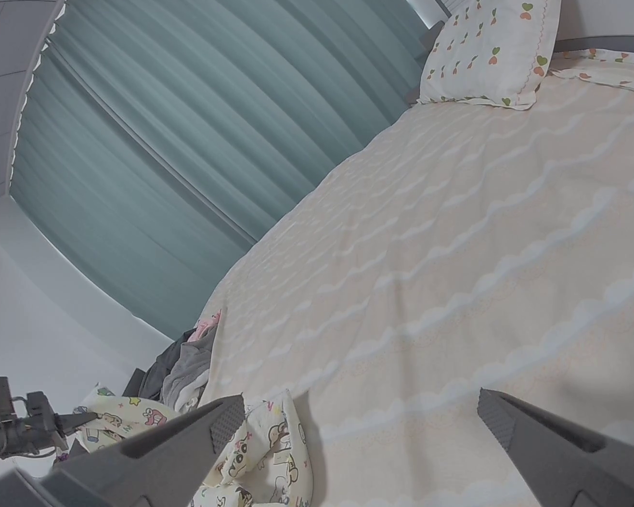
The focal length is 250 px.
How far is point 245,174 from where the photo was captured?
5.053 ft

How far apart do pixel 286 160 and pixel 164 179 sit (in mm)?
858

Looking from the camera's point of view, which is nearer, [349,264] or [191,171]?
[349,264]

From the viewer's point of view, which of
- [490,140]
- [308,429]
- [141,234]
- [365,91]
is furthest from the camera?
[141,234]

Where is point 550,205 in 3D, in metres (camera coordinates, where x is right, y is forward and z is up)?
(0.220, 0.175, 0.051)

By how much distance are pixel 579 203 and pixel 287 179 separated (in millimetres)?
1514

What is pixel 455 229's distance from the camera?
26.4cm

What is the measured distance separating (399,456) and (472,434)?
0.060 metres

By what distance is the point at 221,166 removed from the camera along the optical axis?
152.2cm

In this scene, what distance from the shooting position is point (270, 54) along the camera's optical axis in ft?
3.846

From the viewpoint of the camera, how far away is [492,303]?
171 mm

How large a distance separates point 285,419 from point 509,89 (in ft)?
2.175

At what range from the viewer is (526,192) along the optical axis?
0.679ft

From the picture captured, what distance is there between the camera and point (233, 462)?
8.31 inches

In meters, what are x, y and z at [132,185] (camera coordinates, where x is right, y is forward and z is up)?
(-1.345, 1.596, 0.504)

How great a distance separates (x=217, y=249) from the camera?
5.985 ft

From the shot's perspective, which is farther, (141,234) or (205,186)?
(141,234)

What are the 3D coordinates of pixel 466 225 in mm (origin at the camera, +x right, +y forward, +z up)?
(169, 252, 34)

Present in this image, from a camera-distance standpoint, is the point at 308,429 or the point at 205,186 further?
the point at 205,186

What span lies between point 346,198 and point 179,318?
2.234m

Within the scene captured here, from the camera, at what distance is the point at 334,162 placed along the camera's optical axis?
147.3 cm

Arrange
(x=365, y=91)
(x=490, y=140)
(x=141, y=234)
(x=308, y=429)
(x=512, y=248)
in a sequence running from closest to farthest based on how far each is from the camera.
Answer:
1. (x=512, y=248)
2. (x=308, y=429)
3. (x=490, y=140)
4. (x=365, y=91)
5. (x=141, y=234)

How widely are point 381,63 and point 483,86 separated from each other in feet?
3.279
